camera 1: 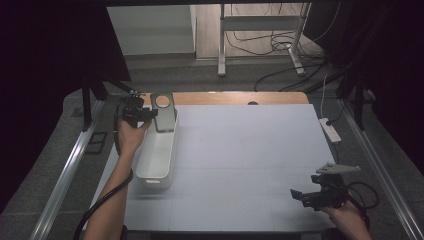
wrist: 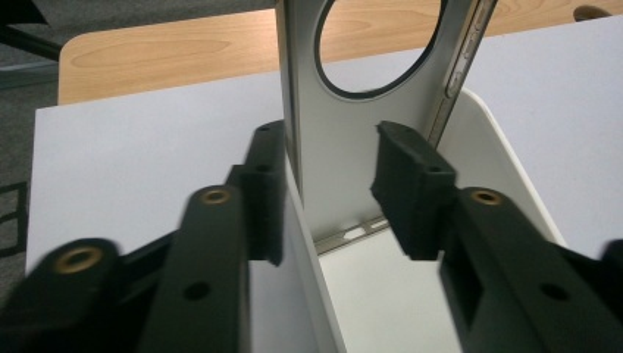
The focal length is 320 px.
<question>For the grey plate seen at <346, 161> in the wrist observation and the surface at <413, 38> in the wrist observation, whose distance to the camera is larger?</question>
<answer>surface at <413, 38> in the wrist observation</answer>
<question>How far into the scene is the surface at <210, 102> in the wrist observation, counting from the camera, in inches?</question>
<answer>9.7</answer>
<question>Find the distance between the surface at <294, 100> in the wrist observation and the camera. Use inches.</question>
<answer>4.4</answer>
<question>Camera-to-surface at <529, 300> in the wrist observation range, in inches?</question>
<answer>2.1</answer>
